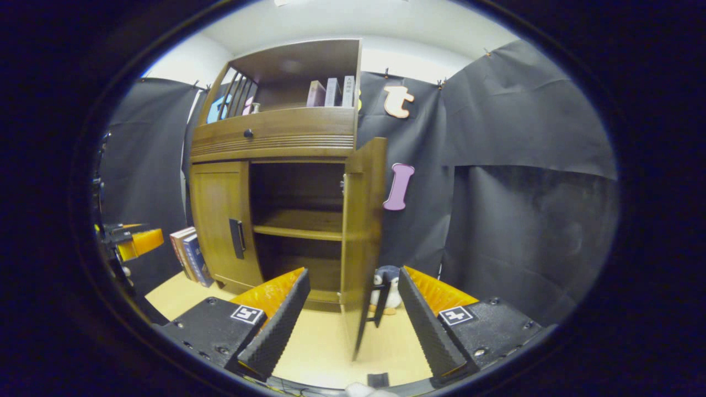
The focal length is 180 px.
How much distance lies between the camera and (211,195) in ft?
1.405

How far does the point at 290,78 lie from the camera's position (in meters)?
0.664

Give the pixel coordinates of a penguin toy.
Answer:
[394, 299]

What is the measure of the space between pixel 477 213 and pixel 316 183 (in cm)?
76.7

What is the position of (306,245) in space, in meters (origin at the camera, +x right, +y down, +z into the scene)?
(-0.238, 0.245, 0.841)

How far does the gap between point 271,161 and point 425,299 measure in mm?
463

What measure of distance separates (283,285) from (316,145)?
37.9 cm

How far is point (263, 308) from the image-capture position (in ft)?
0.254

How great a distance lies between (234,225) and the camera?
412 millimetres

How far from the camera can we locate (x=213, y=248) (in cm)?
47.0

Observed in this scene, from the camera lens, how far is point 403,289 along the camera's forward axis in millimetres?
126

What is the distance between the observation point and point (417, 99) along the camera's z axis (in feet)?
3.051

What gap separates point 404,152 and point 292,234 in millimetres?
808

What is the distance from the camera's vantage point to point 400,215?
1.023 meters

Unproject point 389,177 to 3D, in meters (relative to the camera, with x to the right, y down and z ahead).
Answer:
(0.203, -0.166, 0.985)

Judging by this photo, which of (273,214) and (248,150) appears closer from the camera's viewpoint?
(248,150)

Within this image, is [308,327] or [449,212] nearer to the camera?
[308,327]

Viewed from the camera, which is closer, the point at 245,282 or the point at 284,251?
the point at 245,282
